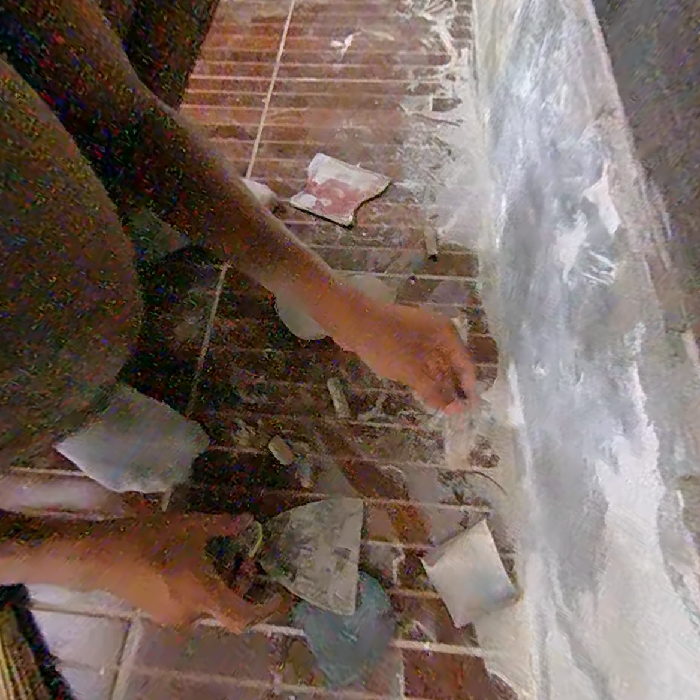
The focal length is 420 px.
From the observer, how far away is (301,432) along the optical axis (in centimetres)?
44.9

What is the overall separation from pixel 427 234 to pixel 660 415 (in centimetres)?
39.1

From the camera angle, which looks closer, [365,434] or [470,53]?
[365,434]

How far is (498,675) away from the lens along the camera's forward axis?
0.36m

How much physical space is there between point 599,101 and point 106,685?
1.984ft

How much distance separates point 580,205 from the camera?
31.0cm

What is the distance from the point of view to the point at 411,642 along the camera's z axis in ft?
1.21

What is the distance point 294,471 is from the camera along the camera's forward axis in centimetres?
43.1

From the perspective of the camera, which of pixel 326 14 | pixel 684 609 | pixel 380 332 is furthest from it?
pixel 326 14

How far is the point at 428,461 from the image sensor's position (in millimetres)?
431

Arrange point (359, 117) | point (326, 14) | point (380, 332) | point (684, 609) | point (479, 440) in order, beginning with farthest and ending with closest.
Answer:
point (326, 14)
point (359, 117)
point (380, 332)
point (479, 440)
point (684, 609)

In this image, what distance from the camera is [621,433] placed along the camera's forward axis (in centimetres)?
24.5

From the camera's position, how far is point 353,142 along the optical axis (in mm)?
630

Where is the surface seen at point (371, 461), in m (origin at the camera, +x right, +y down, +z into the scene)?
(0.023, 0.116, 0.435)

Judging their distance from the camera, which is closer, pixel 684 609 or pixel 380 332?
pixel 684 609

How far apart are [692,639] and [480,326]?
1.125 feet

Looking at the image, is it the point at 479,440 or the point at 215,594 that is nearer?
the point at 215,594

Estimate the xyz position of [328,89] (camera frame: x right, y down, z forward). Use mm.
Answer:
(-37, -436, 696)

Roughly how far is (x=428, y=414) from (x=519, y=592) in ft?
0.59

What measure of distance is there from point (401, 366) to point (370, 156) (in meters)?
0.34

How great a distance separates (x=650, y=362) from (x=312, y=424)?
31.3 centimetres

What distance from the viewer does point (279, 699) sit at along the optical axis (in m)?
0.35

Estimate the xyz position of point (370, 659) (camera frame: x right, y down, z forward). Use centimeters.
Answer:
(1.8, 27.0, 36.3)
